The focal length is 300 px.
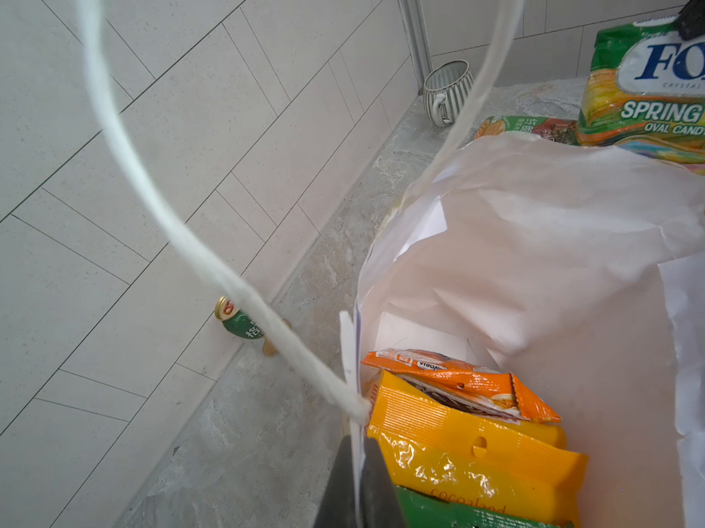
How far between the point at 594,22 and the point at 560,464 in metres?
0.705

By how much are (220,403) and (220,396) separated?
12 millimetres

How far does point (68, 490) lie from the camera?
397mm

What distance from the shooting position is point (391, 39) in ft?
2.191

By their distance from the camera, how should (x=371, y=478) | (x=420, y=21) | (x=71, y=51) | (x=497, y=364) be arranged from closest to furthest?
(x=371, y=478)
(x=497, y=364)
(x=71, y=51)
(x=420, y=21)

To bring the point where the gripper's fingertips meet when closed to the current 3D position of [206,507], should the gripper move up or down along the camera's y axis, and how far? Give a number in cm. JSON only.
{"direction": "down", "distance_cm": 25.3}

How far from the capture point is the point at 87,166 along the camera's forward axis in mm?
353

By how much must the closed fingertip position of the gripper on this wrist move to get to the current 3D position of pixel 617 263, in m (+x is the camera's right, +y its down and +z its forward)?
(0.158, -0.056, 0.083)

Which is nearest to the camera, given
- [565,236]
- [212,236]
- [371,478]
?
[371,478]

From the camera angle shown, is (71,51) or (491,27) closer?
(71,51)

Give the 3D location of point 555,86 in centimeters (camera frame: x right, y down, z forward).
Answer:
(37.4, -30.3, 55.8)

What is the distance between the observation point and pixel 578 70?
1.991ft

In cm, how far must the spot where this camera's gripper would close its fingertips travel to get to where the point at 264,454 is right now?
37.4

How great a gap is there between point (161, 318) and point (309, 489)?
0.311 meters

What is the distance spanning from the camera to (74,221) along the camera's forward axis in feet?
1.160

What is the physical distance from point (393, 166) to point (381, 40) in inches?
9.88

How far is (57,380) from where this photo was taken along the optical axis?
0.368m

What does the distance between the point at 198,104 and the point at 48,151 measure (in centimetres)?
17.5

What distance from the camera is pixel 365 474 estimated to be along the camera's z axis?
2.83 inches

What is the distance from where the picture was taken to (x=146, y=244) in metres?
0.411

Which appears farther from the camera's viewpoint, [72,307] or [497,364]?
[72,307]

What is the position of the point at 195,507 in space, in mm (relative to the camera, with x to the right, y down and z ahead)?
(-215, 314, 389)

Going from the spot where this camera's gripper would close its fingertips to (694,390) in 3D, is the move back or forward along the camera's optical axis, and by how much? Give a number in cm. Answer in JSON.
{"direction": "forward", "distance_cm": 3.8}

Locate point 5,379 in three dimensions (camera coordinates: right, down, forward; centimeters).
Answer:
(-39.9, 12.4, 33.4)

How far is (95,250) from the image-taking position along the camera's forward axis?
0.373m

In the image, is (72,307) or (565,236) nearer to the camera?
(565,236)
